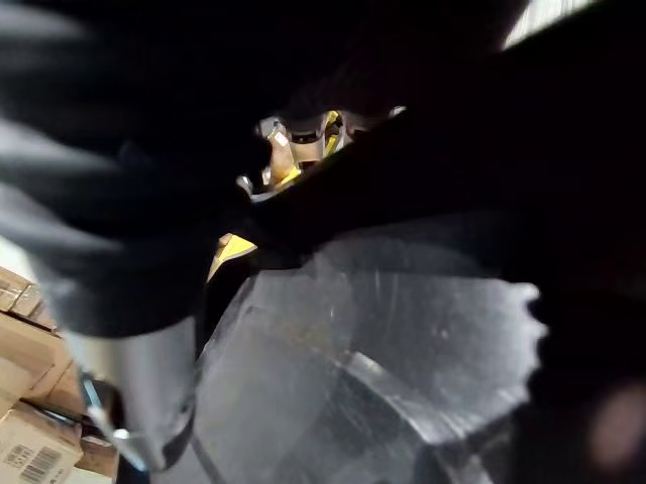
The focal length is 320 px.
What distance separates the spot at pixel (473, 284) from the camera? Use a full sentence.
Seen from the camera, the spot at pixel (473, 284) lies at a depth of 10.5 cm.
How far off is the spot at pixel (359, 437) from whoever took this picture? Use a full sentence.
From the lens, the spot at pixel (359, 437) is about 12.2 cm away.
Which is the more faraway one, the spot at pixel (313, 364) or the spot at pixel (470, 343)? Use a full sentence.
Between the spot at pixel (313, 364) and the spot at pixel (470, 343), the more distant from the lens is the spot at pixel (313, 364).
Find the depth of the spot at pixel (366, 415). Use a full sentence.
The spot at pixel (366, 415) sits 11.8 cm from the camera.
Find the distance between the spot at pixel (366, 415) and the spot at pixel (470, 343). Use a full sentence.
The segment joining the spot at pixel (366, 415) and the spot at pixel (470, 343) has a length of 4.6 cm.
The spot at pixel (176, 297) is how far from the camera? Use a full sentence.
The distance from the camera to the spot at pixel (176, 297) is 6.9 cm.
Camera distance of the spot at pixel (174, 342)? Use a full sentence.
The depth of the spot at pixel (174, 342) is 7.5 cm.
